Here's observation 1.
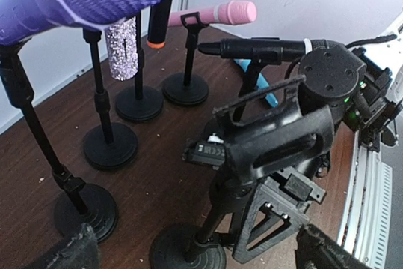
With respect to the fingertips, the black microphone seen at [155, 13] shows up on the left side of the frame.
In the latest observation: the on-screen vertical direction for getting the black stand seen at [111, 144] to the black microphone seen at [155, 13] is up
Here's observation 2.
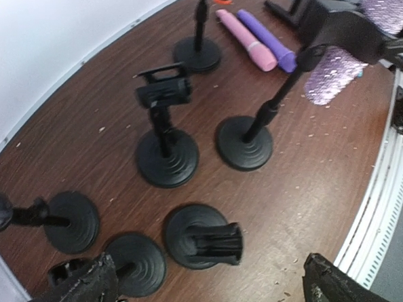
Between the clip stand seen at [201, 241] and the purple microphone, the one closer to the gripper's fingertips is the clip stand.
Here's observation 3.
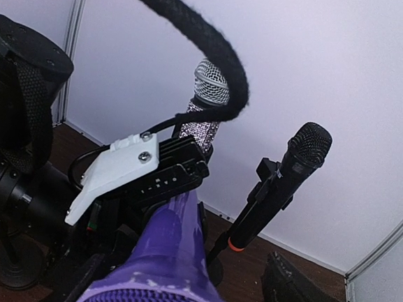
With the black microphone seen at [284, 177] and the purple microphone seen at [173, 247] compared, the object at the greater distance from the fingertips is the black microphone.
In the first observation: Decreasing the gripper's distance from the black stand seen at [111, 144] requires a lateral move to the left.
